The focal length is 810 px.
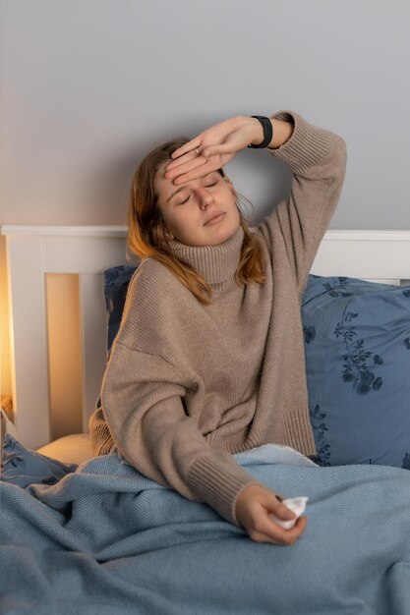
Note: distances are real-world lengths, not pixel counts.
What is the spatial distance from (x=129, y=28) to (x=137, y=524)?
101 cm

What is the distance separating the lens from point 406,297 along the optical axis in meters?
1.49

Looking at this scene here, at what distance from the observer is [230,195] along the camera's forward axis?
1437mm

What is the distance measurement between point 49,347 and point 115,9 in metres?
0.75

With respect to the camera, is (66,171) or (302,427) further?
(66,171)

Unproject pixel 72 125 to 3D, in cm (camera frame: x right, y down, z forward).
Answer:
(-28, -39, 174)

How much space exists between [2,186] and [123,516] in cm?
86

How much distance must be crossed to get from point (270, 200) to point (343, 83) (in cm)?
28

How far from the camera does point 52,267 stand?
1.73m

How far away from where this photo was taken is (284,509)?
3.58 feet

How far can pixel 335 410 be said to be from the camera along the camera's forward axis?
1450 mm

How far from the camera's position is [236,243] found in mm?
1438

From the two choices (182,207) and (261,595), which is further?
(182,207)

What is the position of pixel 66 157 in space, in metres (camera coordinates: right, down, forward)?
(-0.30, -0.32, 1.75)

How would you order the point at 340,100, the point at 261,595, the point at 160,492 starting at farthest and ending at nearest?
the point at 340,100, the point at 160,492, the point at 261,595

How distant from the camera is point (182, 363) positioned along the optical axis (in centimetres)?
136

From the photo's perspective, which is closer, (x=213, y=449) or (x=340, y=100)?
(x=213, y=449)

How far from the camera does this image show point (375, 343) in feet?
4.77

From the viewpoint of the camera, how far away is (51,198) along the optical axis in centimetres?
178

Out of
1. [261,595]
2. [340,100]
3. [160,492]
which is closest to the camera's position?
[261,595]

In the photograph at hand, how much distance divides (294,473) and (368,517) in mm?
143

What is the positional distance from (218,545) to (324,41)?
102 centimetres

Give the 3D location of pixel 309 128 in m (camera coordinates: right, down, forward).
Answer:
(0.19, -0.33, 1.51)
